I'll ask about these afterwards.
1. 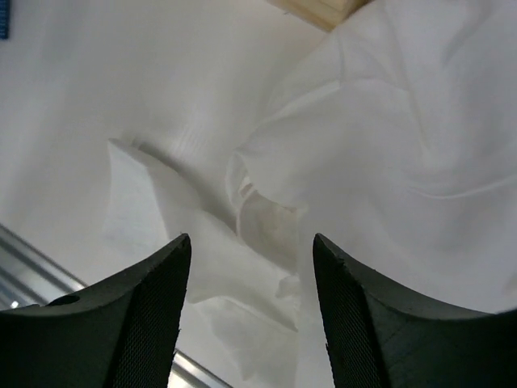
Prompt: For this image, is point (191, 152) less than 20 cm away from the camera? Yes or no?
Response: no

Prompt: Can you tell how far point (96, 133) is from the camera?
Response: Its depth is about 32 cm.

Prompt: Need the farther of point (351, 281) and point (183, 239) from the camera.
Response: Looks like point (183, 239).

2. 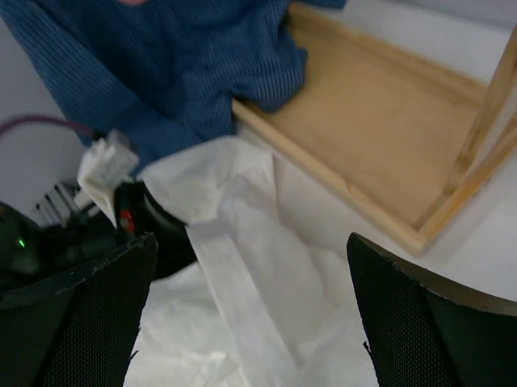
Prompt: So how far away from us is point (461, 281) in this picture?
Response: It's 39 cm away.

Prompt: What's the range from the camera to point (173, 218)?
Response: It's 34 cm away.

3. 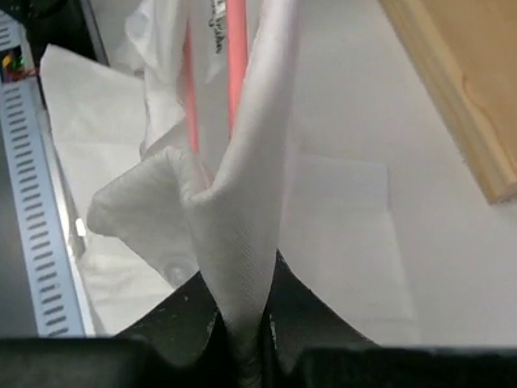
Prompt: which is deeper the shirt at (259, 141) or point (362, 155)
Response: Point (362, 155) is further away.

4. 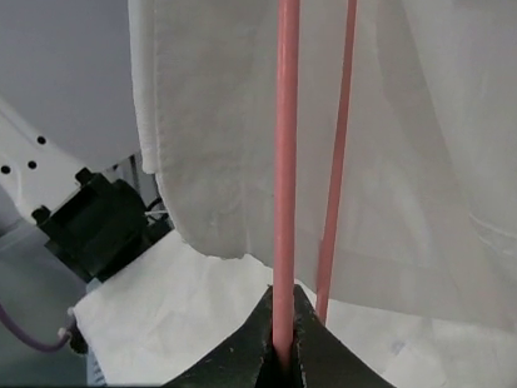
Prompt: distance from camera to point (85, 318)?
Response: Depth: 48 cm.

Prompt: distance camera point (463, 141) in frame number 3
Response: 54 cm or so.

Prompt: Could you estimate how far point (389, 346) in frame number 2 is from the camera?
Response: 10 cm.

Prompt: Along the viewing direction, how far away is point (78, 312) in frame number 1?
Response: 6 cm.

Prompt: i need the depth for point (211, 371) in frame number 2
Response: Maybe 45 cm.

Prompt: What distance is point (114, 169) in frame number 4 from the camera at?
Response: 78 cm.

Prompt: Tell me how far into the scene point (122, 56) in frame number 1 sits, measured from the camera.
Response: 31 cm, roughly.

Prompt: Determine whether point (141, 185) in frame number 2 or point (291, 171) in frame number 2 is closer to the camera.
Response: Point (141, 185) in frame number 2 sits closer.

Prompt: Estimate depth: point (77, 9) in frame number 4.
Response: It's about 66 cm away.

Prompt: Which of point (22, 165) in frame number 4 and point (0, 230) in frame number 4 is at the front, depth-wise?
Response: The nearer one is point (22, 165) in frame number 4.

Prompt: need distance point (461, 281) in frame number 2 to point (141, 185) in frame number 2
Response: approx 39 cm

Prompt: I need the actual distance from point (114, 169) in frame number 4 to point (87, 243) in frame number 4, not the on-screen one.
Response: Looks like 37 cm.

